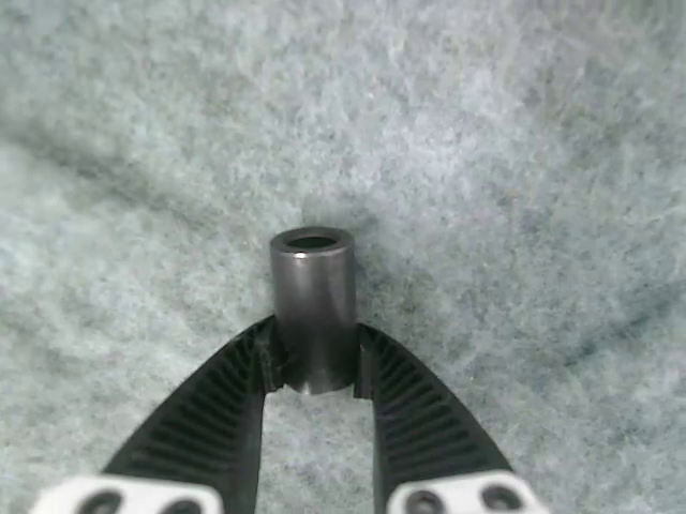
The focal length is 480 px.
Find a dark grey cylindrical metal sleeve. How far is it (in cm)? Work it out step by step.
Location: (312, 290)
Endpoints: (310, 226), (321, 393)
Apparent size = sqrt((321 - 310)**2 + (393 - 226)**2) = 167 px
Actual size ~ 3.9 cm
Depth = focal length * actual size / apparent size = 480 * 3.9 / 167 = 11.2 cm
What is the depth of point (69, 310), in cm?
11.4
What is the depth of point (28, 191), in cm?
10.7
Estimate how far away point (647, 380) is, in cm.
13.2
